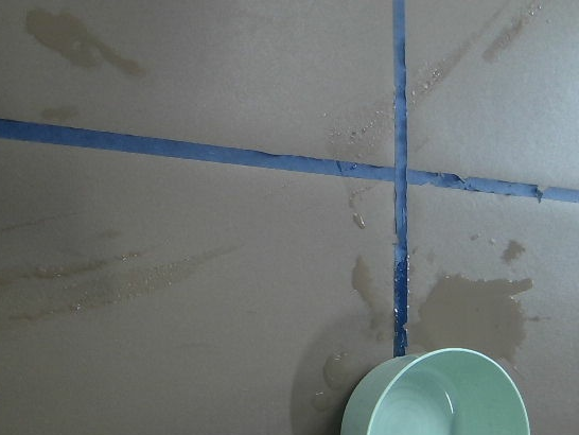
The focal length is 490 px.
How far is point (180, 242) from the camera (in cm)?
28.3
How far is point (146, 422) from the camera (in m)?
0.27
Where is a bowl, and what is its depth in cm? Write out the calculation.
Location: (436, 424)
Endpoints: (341, 428), (528, 428)
Size in pixels = 528 - 341 = 187 px
Physical size ≈ 11.7 cm
Distance = focal length * physical size / size in pixels = 490 * 11.7 / 187 = 30.7 cm
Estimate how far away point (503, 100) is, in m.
0.37
